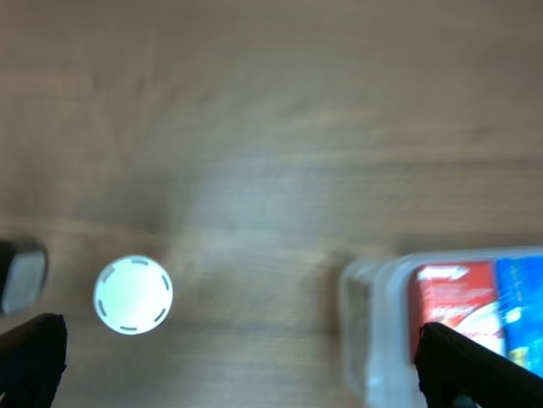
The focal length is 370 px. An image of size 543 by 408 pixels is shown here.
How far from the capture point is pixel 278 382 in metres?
0.31

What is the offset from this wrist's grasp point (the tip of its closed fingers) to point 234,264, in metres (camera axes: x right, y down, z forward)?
(-0.023, 0.018, 0.218)

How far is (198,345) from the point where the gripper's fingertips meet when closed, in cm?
22.6

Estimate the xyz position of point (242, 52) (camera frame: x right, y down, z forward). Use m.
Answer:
(-0.027, -0.137, 0.332)

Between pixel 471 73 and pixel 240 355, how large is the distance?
35.3cm

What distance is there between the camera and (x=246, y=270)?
31.4 centimetres

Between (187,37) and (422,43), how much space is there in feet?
0.76

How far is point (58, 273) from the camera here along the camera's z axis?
0.28 m

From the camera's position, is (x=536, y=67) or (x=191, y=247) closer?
(x=191, y=247)

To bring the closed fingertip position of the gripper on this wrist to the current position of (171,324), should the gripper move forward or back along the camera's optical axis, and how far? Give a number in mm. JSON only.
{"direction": "forward", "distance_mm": 201}

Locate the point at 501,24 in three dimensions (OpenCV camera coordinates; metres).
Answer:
(0.238, -0.186, 0.399)

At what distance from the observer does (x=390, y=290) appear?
0.34 metres

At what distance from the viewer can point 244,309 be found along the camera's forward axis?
31.1cm

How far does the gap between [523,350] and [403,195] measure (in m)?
0.16

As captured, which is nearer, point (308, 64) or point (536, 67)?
point (308, 64)

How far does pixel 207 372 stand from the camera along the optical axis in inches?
11.76

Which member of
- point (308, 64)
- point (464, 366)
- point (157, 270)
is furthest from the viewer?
point (308, 64)

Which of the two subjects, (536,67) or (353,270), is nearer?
(353,270)

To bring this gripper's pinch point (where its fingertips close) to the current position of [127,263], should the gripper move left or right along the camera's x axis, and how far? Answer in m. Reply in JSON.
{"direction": "left", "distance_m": 0.057}

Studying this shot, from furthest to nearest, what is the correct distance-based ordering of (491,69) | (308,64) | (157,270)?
(491,69), (308,64), (157,270)

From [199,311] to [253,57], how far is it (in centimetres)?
22.9

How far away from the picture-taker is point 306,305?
32.3 centimetres

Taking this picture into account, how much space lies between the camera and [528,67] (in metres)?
0.40

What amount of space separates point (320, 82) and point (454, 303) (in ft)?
0.73

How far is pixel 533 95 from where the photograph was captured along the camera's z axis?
400 mm

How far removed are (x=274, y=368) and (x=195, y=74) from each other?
26.4 cm

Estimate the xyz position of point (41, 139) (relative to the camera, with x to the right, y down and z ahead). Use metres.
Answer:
(-0.188, -0.052, 0.285)
